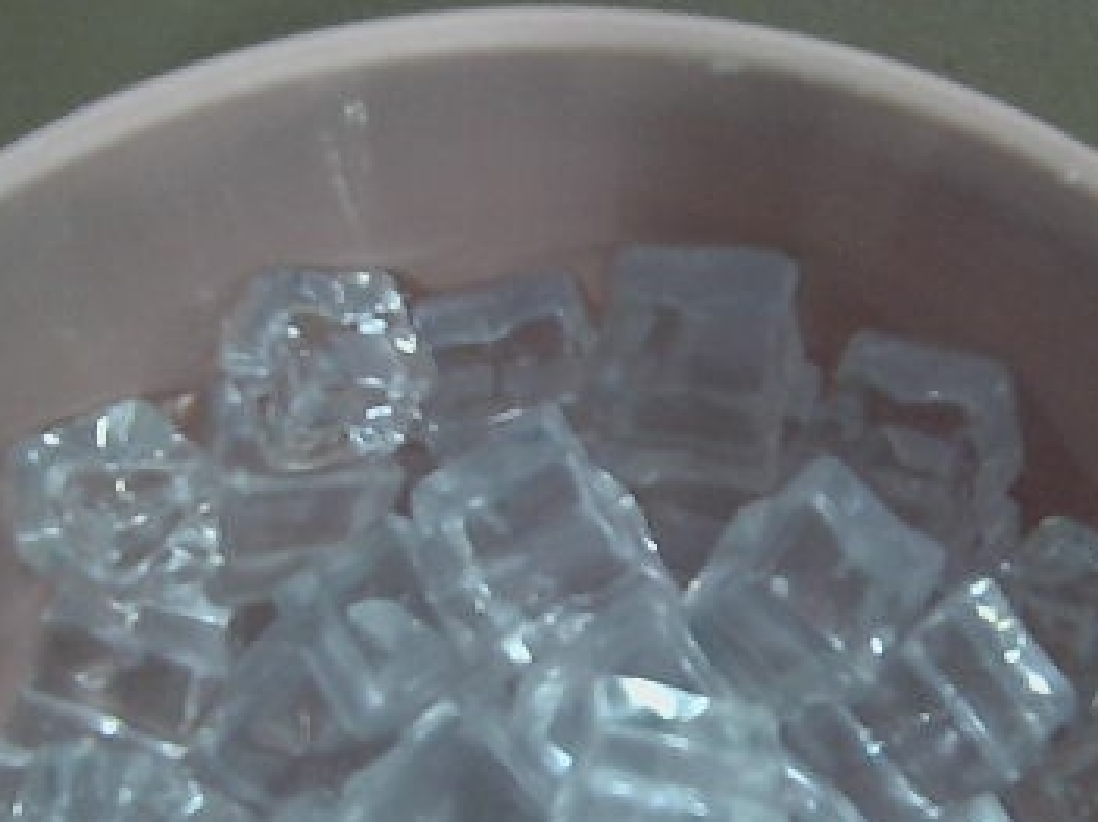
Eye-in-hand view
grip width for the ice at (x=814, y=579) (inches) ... 1
